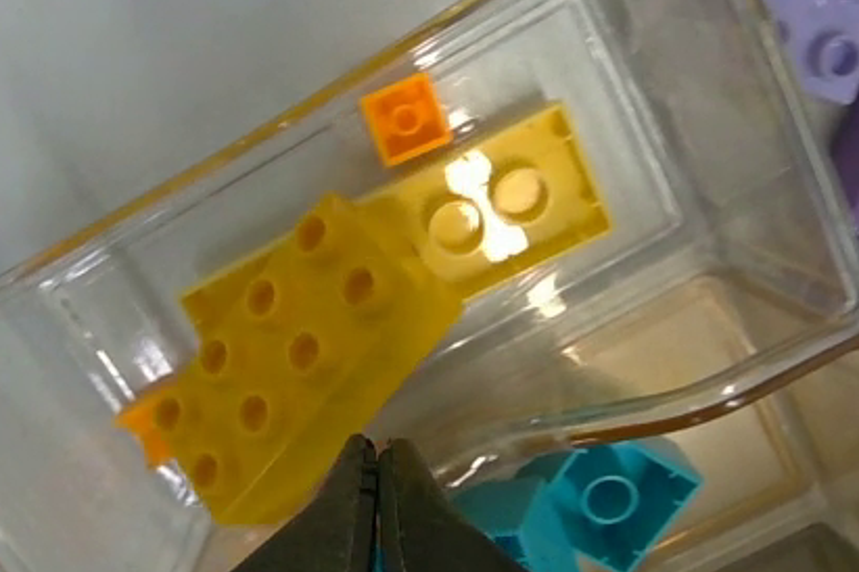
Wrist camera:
how long is the yellow brick near (343,312)
I need it in cm. A rough figure will do. -> 7 centimetres
